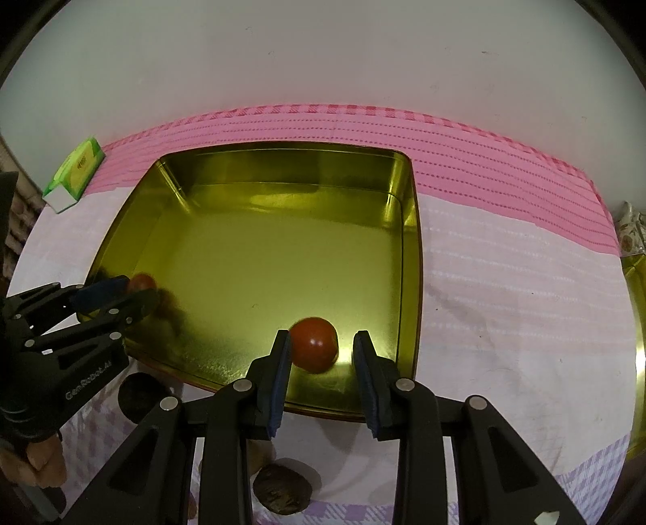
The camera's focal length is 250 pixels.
Of the two, the cloth located at (504, 282) and the point at (249, 381), which is closest to the camera?
=> the point at (249, 381)
Farther one, the point at (172, 383) or the point at (241, 472)?
=> the point at (172, 383)
Compute the depth of the point at (300, 132) in camera coordinates. Give it in cm.
=> approximately 26 cm
which is deeper the point at (350, 102) or the point at (207, 346)
=> the point at (350, 102)
Range to the point at (396, 312)? Give it in cm.
=> approximately 16 cm
Between the cloth located at (504, 282) and the point at (207, 346), what's the distance? Give it in cm.
=> approximately 24 cm
